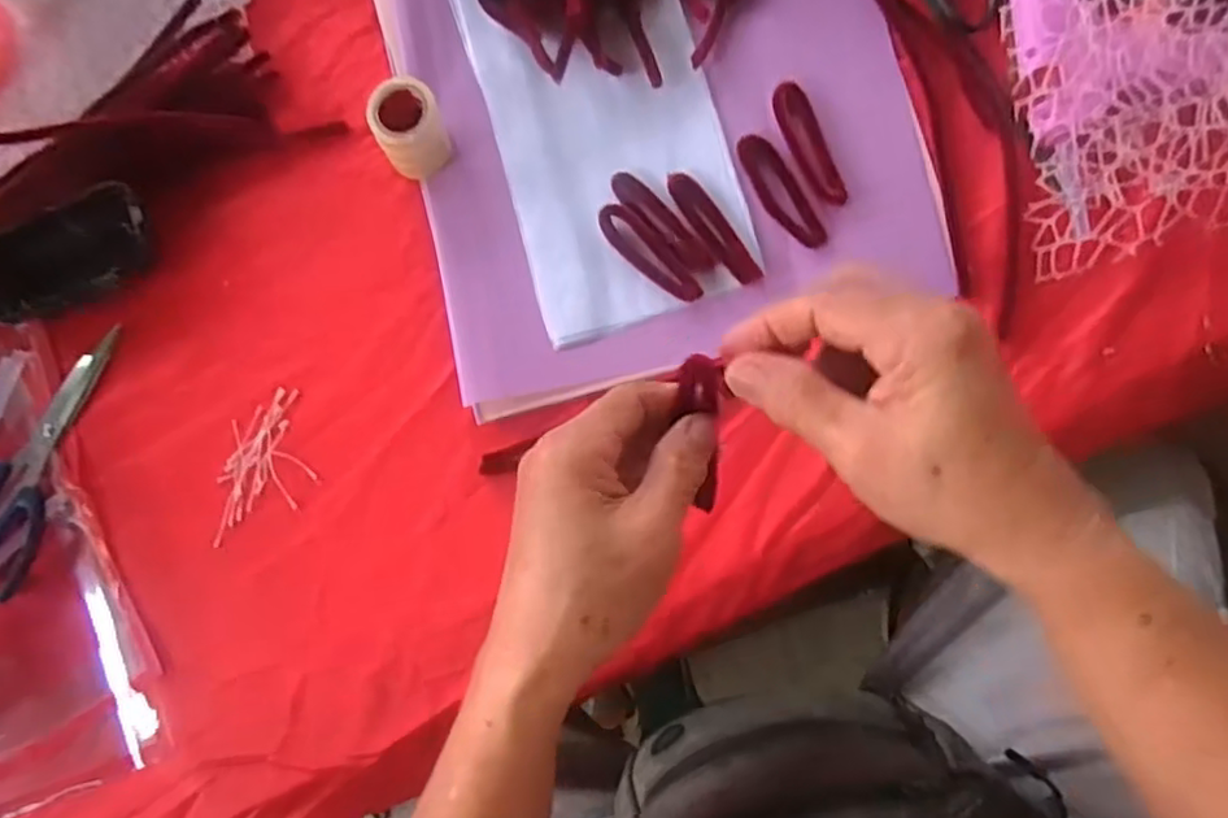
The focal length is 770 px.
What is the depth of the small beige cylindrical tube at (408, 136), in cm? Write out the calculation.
Endpoints: (386, 80), (430, 178)
Real size: about 6.0 cm
Size in the image = sqrt((430 - 386)^2 + (178 - 80)^2) = 107 px
Distance = focal length * real size / size in the image = 770 * 6.0 / 107 = 43.2 cm
